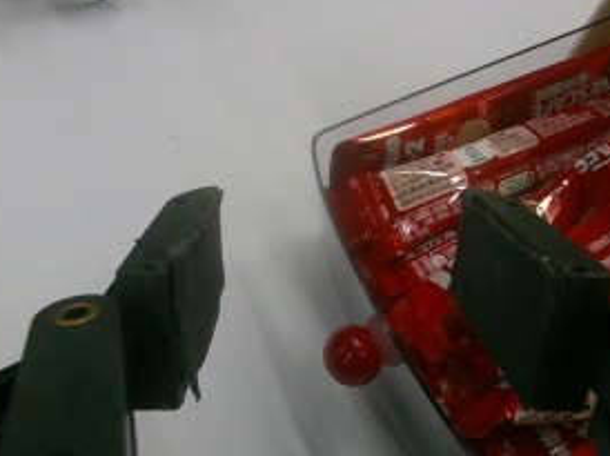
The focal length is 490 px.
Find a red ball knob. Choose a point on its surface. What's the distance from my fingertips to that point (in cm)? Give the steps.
Where the fingertips would meet: pixel (333, 217), depth ≈ 11.2 cm
Red ball knob: pixel (350, 354), depth ≈ 13.5 cm
Ahead = object depth − fingertip depth = 13.5 − 11.2 = 2.3 cm
Right of the fingertips ≈ 0.7 cm
Down from the fingertips ≈ 4.0 cm
Straight-line distance = √(ahead² + right² + down²) = √(2.3² + 0.7² + 4.0²) = 4.7 cm
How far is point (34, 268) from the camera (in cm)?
18.3
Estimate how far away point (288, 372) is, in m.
0.167
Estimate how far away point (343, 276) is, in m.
0.193
